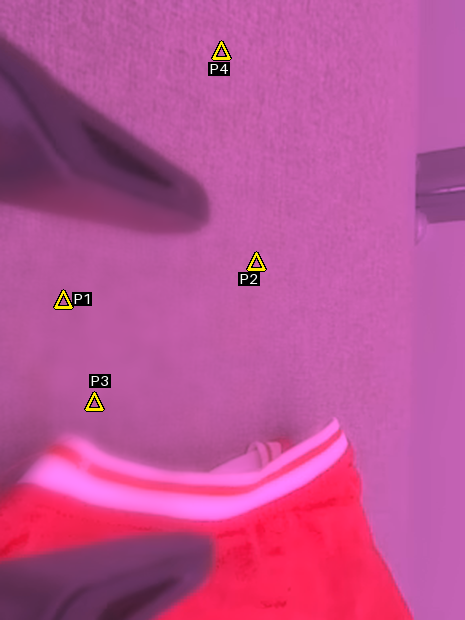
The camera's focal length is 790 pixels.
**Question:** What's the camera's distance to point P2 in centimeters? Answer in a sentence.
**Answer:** I'd estimate 31.6 cm.

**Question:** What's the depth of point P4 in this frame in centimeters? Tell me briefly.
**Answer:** Around 30.1 cm.

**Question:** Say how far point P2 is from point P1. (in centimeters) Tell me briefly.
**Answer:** Roughly 9.6 cm.

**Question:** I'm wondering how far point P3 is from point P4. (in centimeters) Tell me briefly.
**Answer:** About 14.2 cm apart.

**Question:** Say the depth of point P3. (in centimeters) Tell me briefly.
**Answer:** About 25.3 cm from the camera.

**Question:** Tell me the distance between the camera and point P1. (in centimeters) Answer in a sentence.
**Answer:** Its depth is about 24.4 cm.

